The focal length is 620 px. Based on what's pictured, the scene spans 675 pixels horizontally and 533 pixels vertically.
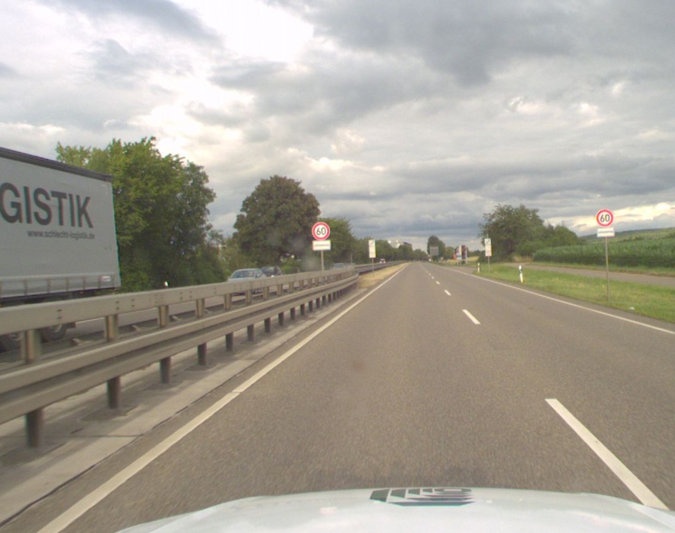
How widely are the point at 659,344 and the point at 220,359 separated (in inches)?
284

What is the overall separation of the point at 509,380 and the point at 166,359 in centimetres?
431

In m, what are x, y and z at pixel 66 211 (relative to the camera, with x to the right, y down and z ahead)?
(-6.09, -1.25, 15.03)

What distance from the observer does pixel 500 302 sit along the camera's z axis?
20.3m

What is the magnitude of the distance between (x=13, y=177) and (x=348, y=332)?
7401 millimetres

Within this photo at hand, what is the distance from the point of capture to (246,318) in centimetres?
1027

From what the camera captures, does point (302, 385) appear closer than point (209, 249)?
Yes

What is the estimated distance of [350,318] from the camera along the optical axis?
1606cm

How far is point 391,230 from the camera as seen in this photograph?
60341 mm

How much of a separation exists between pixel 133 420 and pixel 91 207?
11.1 meters

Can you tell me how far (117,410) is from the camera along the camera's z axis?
22.1ft

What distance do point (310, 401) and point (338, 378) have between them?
49.8 inches

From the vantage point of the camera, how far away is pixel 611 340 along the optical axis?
34.1ft

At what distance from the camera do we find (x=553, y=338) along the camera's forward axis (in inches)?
432

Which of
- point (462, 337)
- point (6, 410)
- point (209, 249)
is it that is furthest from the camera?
point (209, 249)

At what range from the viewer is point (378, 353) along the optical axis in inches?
392

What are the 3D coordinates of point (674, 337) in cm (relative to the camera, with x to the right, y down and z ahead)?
(612, 127, 1054)

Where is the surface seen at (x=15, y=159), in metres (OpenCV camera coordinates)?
(-6.47, -2.16, 13.53)

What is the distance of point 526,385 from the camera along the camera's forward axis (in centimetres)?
707

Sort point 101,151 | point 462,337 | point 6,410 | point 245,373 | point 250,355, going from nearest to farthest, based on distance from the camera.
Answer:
point 6,410, point 245,373, point 250,355, point 462,337, point 101,151

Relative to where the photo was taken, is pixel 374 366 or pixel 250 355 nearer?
pixel 374 366

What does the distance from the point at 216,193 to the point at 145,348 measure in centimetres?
4593

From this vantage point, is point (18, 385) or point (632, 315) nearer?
point (18, 385)
